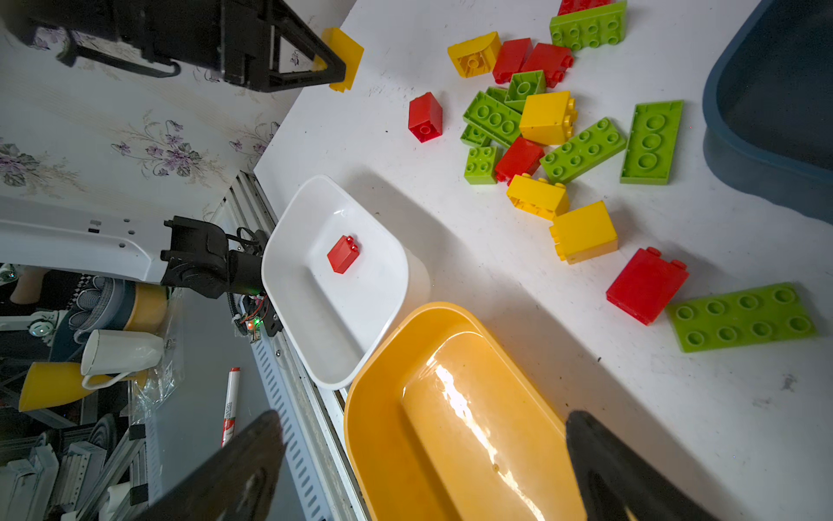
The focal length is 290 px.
The TCP must translate sideways to align with the red lego located at <649, 281>, by six inches to the right.
Along the gripper's pointing direction, the orange-yellow plastic tray located at <455, 433> lies ahead of the fingertips by four inches.
In the photo, the white plastic tray located at <339, 313> is found to the left of the gripper.
